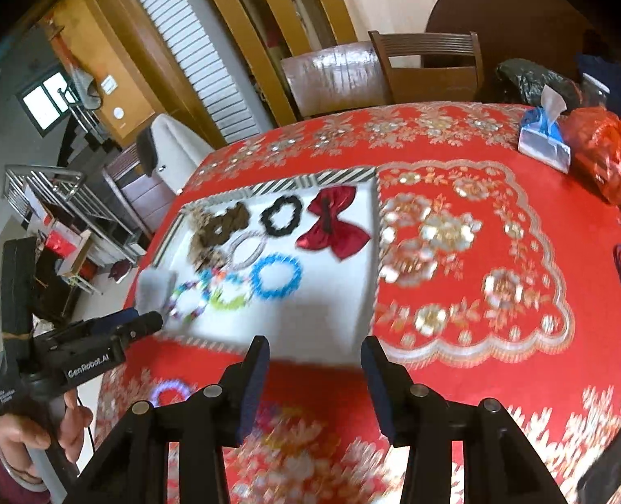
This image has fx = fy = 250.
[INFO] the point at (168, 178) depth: 32.6 in
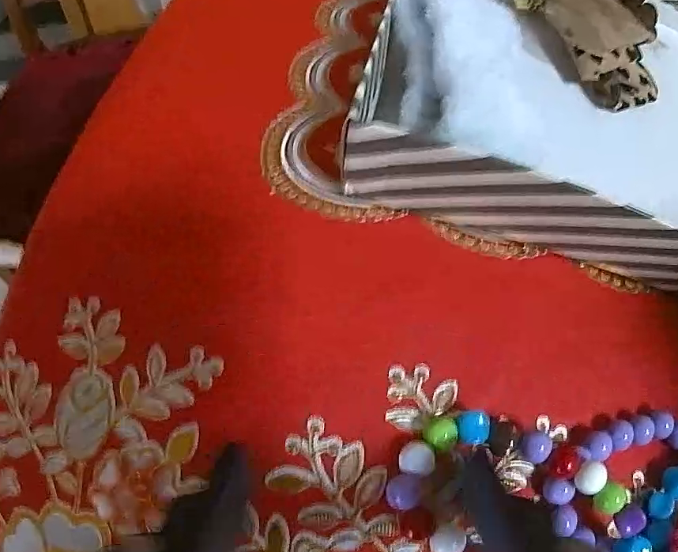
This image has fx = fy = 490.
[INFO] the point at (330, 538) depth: 4.5 in
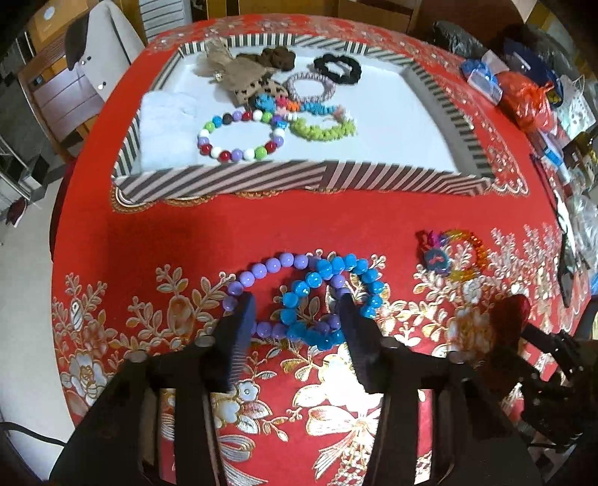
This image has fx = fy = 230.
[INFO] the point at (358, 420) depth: 4.6 in
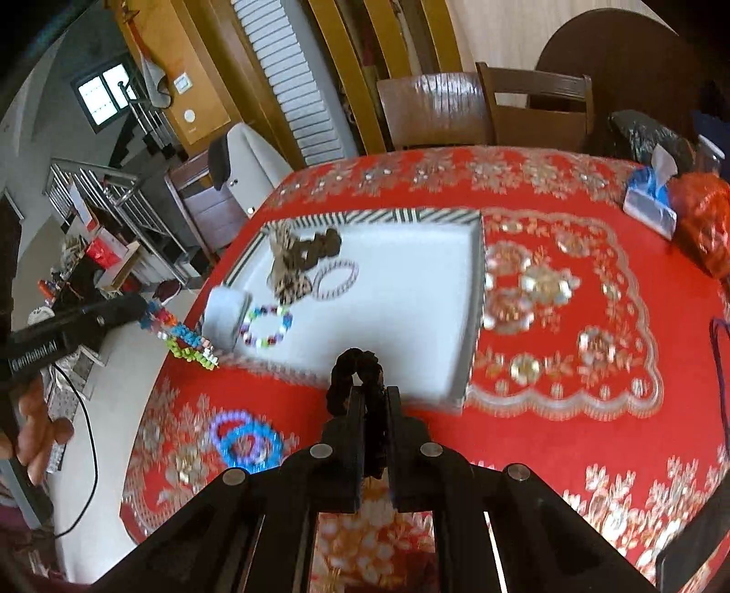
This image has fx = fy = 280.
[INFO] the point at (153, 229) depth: 67.2 in
